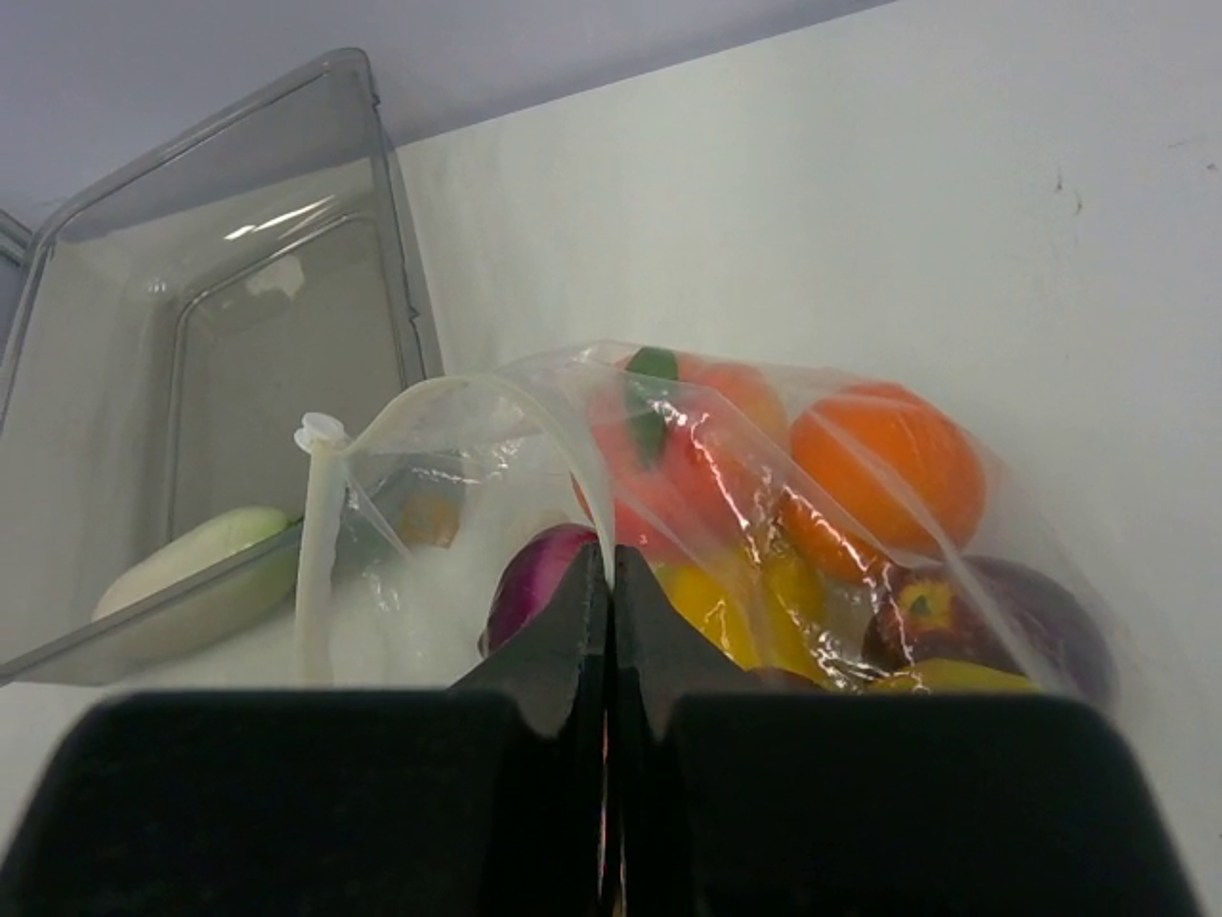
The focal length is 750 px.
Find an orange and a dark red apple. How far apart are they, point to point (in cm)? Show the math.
Orange: pixel (871, 444), depth ≈ 27.8 cm
Dark red apple: pixel (923, 616), depth ≈ 25.1 cm
Gap across the image ≈ 5.9 cm
Depth gap = 27.8 − 25.1 = 2.7 cm
Straight-line distance = √(gap across the image² + depth gap²) = √(5.9² + 2.7²) = 6.5 cm
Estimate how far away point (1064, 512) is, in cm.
31.6
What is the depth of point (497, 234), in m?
0.533
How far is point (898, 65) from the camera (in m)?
0.484
